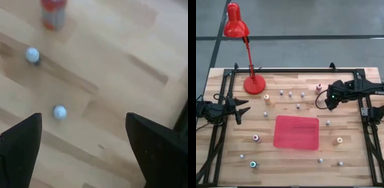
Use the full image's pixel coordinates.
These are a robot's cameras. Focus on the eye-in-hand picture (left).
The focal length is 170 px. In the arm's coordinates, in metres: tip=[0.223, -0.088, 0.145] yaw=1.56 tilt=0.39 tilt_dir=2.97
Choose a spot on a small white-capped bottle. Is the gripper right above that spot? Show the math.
Small white-capped bottle: at (59, 112)
Where the gripper would land: (72, 108)
Offset right in the image ~ -0.021 m
Offset up in the image ~ -0.005 m
Image right, in the arm's axes = (cos(yaw), sin(yaw)) = (cos(1.56), sin(1.56)) = (0.011, 1.000)
Image up, in the arm's axes = (-sin(yaw), cos(yaw)) = (-1.000, 0.011)
Move = offset right * image right + offset up * image up = -0.021 * (0.011, 1.000) + (-0.005) * (-1.000, 0.011) = (0.005, -0.021) m
Target = tip + move = (0.223, -0.088) + (0.005, -0.021) = (0.228, -0.109) m
Distance to move = sqrt(0.005**2 + (-0.021)**2) = 0.022 m
Lined up (within 0.02 m)? 0.022 >= 0.02, so no
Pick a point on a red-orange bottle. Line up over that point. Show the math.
Red-orange bottle: at (54, 14)
Where the gripper would land: (72, 108)
Offset right in the image ~ -0.027 m
Offset up in the image ~ 0.126 m
Image right, in the arm's axes = (cos(yaw), sin(yaw)) = (cos(1.56), sin(1.56)) = (0.011, 1.000)
Image up, in the arm's axes = (-sin(yaw), cos(yaw)) = (-1.000, 0.011)
Move = offset right * image right + offset up * image up = -0.027 * (0.011, 1.000) + 0.126 * (-1.000, 0.011) = (-0.126, -0.026) m
Target = tip + move = (0.223, -0.088) + (-0.126, -0.026) = (0.097, -0.114) m
Distance to move = sqrt((-0.126)**2 + (-0.026)**2) = 0.129 m
Lined up before the move (within 0.02 m)? 0.129 >= 0.02, so no
